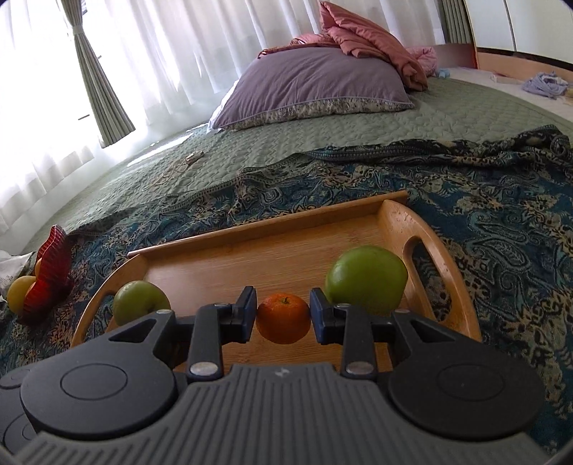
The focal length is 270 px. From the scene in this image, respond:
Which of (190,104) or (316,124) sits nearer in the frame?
(316,124)

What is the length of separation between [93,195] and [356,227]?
1.263 meters

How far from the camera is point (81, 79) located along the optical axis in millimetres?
1132

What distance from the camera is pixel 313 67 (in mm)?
749

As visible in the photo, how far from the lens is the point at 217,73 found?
1.378 metres

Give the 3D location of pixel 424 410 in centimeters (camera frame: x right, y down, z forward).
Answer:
(2.8, 3.7, 3.9)

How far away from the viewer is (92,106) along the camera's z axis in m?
1.209

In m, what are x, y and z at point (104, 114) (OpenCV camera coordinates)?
(-1.121, -0.711, 1.282)

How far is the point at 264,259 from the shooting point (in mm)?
286

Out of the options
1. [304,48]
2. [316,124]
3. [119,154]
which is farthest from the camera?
[119,154]

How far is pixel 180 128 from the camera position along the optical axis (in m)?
1.577

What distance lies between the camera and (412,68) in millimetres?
691

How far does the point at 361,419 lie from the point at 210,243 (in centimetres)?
30.6

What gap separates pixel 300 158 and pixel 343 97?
1.135ft

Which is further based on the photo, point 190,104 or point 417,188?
point 190,104

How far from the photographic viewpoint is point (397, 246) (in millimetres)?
232

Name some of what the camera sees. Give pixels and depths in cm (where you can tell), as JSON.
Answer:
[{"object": "yellow fruit", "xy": [15, 293]}, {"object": "patterned blanket", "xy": [501, 229], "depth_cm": 20.6}, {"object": "small orange citrus", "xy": [283, 318], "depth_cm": 12.8}]
